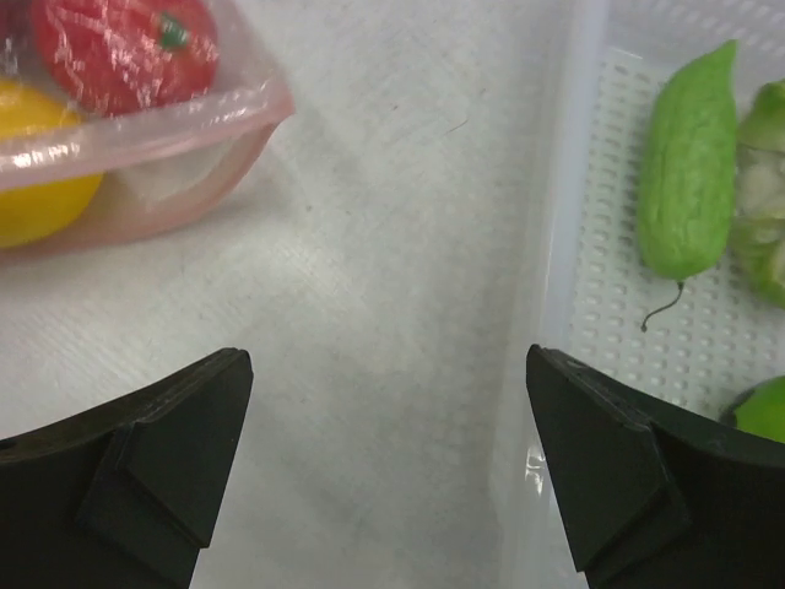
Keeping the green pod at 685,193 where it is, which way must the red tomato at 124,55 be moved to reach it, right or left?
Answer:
Right.
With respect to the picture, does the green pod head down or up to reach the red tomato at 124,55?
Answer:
Up.
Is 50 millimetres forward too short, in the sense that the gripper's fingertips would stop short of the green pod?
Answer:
Yep.
